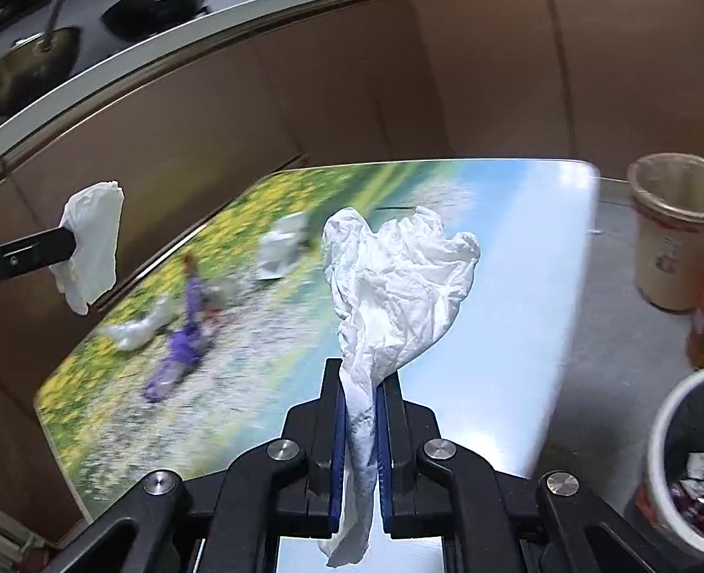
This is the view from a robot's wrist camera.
**camera to the spot at pixel x=562, y=441 longer than camera to the spot at pixel x=554, y=28? Answer yes or no.**
No.

**Which one is closer up, the spot at pixel x=106, y=195 or the spot at pixel x=24, y=282?**
The spot at pixel x=106, y=195.

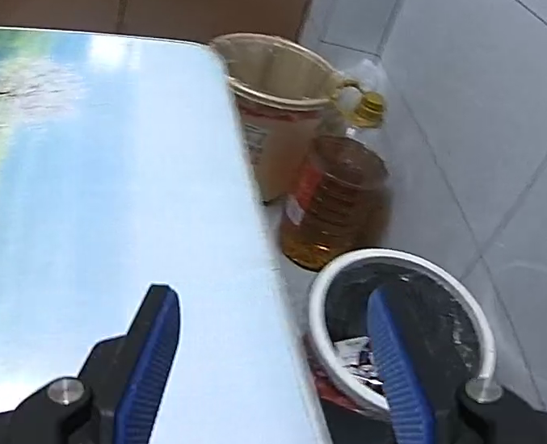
**camera to the spot at pixel x=338, y=35 longer than camera to the spot at pixel x=388, y=253? Answer yes or no.**
Yes.

**Which one is closer up, the spot at pixel x=158, y=349 or the spot at pixel x=378, y=234?**
The spot at pixel x=158, y=349.

